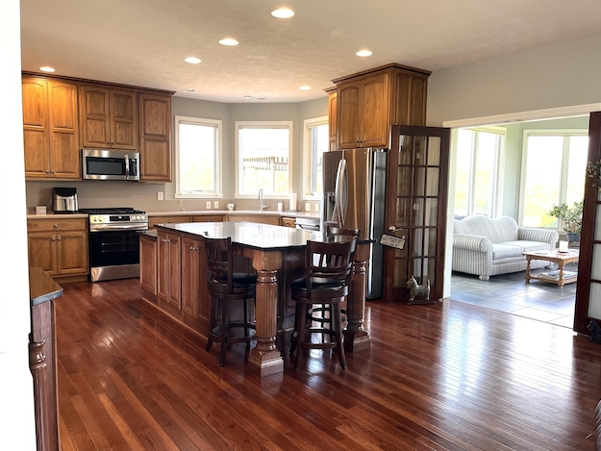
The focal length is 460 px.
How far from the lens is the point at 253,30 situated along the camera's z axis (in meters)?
3.91

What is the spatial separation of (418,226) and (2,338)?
4557 millimetres

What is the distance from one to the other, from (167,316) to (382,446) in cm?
274

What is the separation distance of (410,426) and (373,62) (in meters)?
3.71

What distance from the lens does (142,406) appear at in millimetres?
2664

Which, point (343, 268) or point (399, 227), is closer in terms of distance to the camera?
point (343, 268)

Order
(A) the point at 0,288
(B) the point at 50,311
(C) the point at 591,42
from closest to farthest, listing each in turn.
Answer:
(A) the point at 0,288 < (B) the point at 50,311 < (C) the point at 591,42

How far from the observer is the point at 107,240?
5.96 meters

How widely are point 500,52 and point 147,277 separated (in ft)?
13.7

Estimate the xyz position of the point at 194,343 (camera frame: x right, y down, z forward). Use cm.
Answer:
(-85, 96, 373)

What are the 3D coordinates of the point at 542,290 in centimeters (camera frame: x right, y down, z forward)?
(313, 84, 597)

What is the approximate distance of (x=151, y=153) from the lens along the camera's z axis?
6.57 m

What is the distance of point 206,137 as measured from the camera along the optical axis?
7519mm

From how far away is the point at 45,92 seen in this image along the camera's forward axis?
18.8 ft

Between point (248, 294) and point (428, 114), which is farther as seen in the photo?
point (428, 114)

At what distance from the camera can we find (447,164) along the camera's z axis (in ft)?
17.3

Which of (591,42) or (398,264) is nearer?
(591,42)

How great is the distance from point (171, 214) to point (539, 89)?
4.80 m

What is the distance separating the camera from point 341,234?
396cm

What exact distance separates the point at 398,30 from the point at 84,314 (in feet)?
12.7

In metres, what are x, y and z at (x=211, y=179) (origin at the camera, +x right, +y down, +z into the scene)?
(-1.47, -0.76, 7.61)

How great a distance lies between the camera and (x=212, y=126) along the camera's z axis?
7.53 meters

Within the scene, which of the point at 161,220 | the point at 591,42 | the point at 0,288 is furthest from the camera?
the point at 161,220
